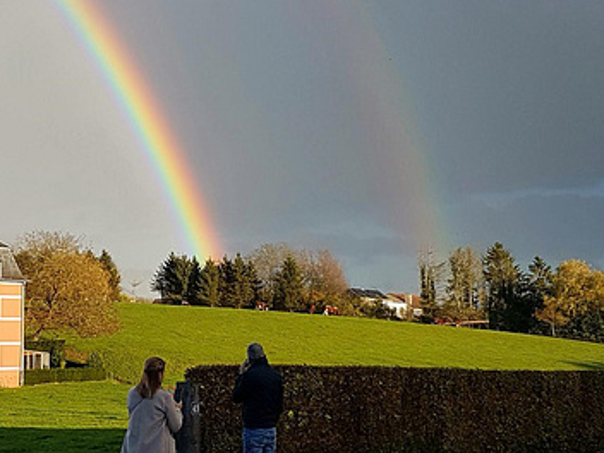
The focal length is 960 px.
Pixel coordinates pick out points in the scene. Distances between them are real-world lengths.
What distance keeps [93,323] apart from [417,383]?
59.0 metres

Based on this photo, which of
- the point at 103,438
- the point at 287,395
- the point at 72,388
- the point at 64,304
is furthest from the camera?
the point at 64,304

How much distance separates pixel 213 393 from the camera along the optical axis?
44.8 feet

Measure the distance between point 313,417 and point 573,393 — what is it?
9251mm

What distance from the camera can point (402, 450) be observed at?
17027mm

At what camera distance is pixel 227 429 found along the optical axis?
538 inches

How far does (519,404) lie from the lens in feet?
66.2

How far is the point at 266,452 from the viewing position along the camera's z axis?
11730 millimetres

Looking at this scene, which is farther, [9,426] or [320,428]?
[9,426]

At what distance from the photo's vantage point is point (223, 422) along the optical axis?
1366 cm

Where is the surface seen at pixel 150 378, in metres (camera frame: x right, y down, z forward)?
(-1.53, 1.53, 9.57)

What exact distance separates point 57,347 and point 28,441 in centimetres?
4917

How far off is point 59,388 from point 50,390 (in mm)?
1803

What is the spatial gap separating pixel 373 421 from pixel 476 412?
320 centimetres

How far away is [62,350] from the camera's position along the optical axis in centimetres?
7197

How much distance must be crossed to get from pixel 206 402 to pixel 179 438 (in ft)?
2.13

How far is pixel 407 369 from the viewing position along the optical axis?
17.4 metres

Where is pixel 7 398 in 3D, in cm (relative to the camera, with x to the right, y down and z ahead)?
(-1539, 904, 4904)

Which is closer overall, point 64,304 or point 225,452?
point 225,452

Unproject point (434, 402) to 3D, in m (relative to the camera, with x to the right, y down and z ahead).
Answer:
(2.44, 3.25, 17.92)

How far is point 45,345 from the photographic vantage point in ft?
234

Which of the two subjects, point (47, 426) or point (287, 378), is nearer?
point (287, 378)

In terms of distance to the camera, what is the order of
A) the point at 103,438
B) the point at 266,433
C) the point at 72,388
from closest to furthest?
the point at 266,433
the point at 103,438
the point at 72,388
